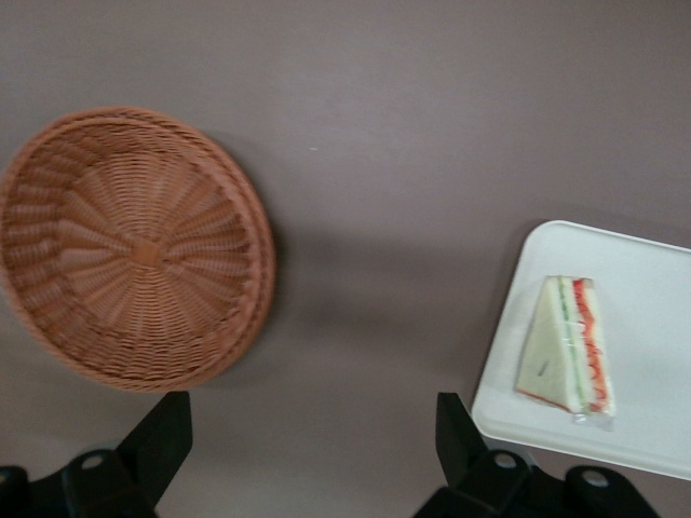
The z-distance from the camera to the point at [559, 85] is 41.5 centimeters.
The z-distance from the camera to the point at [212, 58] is 42.5 centimeters.
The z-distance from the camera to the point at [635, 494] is 9.2 centimeters.
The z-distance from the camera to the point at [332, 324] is 48.3 centimeters.
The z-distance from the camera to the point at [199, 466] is 53.5 centimeters.
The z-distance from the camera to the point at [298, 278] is 47.2 centimeters.
